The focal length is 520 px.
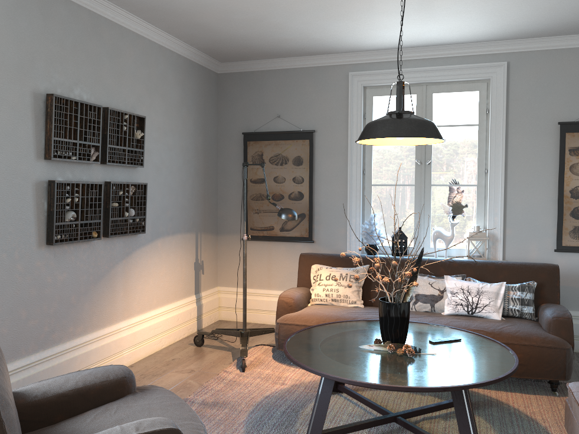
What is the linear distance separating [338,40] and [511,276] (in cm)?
250

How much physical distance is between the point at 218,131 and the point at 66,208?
2.46m

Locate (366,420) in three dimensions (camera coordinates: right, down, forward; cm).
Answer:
(43, 114, 294)

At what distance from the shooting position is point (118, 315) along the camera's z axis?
407 centimetres

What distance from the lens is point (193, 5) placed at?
381 cm

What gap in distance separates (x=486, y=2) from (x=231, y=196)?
121 inches

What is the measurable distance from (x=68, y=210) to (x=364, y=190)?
9.22ft

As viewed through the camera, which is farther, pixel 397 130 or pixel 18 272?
pixel 18 272

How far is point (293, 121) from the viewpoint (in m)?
5.35

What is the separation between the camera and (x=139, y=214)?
4206 millimetres

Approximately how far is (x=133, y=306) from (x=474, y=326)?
2.63 metres

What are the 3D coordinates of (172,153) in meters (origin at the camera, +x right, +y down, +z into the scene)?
(-1.07, -0.58, 4.76)

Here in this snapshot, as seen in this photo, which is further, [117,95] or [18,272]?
[117,95]

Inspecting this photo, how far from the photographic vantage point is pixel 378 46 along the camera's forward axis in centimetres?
485

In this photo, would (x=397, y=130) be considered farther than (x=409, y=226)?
No

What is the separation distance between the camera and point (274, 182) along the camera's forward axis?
540cm

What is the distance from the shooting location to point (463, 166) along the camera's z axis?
4892mm

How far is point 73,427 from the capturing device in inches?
84.8

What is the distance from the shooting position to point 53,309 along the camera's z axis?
3.42 m

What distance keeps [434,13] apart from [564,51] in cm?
143

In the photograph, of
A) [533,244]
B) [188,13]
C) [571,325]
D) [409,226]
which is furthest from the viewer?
[409,226]

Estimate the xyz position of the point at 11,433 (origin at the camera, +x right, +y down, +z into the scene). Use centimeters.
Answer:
(-85, 66, 161)

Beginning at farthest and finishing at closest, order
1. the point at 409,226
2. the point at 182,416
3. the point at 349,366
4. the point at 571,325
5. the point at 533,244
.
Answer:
the point at 409,226 → the point at 533,244 → the point at 571,325 → the point at 349,366 → the point at 182,416
